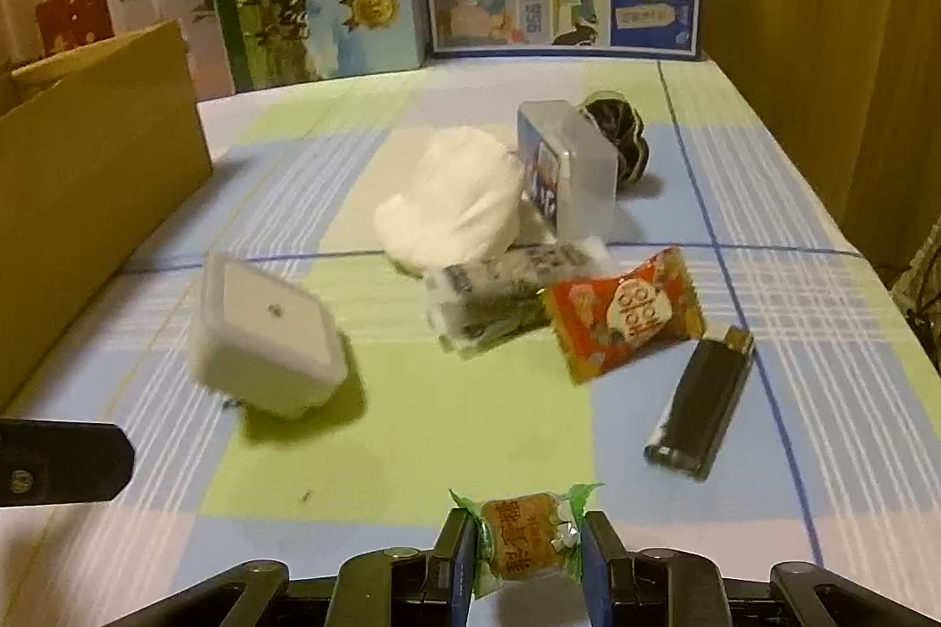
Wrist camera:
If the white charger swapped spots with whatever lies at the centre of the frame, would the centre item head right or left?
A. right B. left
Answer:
B
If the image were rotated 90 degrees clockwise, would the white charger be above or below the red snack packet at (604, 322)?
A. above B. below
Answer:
A
